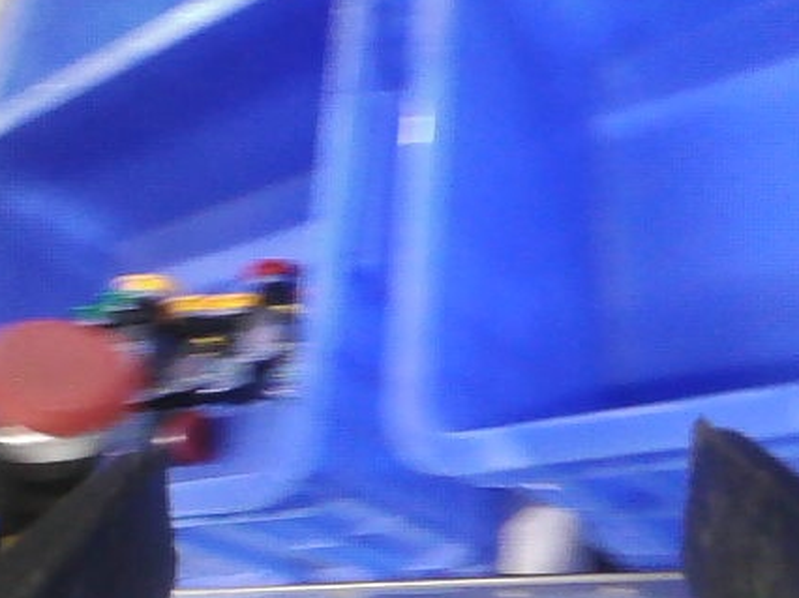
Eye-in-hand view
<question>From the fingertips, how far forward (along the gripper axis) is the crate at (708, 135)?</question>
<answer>Approx. 39.4 cm.</answer>
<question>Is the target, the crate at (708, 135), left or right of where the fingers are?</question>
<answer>Should be right.</answer>
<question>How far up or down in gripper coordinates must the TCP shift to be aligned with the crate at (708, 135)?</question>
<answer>The gripper should go 4.4 cm down.</answer>
